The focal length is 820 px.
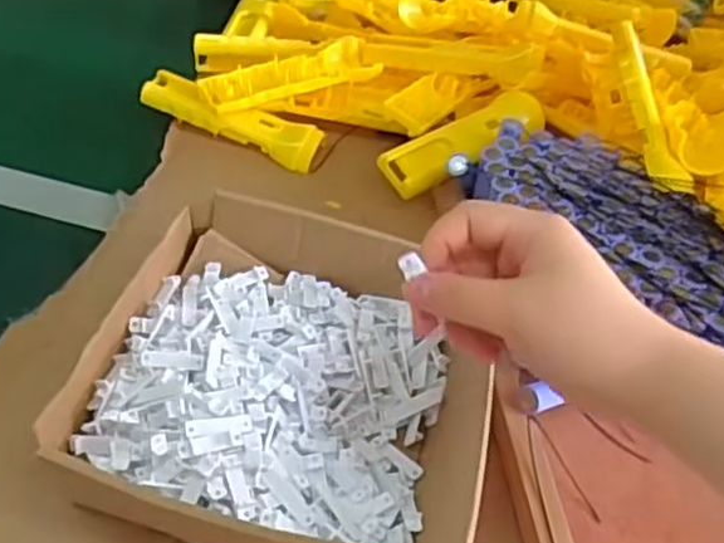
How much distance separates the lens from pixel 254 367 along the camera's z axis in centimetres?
49.5

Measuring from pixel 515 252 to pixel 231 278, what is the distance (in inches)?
8.91

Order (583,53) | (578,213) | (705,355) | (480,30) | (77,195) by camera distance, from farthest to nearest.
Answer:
(480,30), (583,53), (77,195), (578,213), (705,355)

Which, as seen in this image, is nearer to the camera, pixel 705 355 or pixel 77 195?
pixel 705 355

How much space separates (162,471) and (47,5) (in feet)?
2.471

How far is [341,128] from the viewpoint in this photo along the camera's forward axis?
73.3 cm

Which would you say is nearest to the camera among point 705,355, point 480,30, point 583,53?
point 705,355

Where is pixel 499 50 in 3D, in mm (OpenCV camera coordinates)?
(119, -193, 724)

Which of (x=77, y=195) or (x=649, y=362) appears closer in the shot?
(x=649, y=362)

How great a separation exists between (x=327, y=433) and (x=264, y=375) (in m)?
0.051

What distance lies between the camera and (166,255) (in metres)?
0.536

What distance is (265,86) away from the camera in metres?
0.701

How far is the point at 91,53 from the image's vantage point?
99.2 centimetres

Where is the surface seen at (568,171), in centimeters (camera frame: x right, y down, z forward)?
(15.2, -7.4, 61.6)

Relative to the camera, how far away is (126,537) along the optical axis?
44.4 centimetres

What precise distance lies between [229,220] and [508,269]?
230 millimetres

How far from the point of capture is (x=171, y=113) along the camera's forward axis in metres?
0.698

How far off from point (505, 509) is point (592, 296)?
0.574 feet

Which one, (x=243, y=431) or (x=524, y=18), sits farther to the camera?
(x=524, y=18)

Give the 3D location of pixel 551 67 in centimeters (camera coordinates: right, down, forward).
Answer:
(16.8, -18.2, 74.2)

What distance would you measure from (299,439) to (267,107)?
34.6 cm

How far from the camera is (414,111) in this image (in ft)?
2.287

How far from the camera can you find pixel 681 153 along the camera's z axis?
0.625 metres
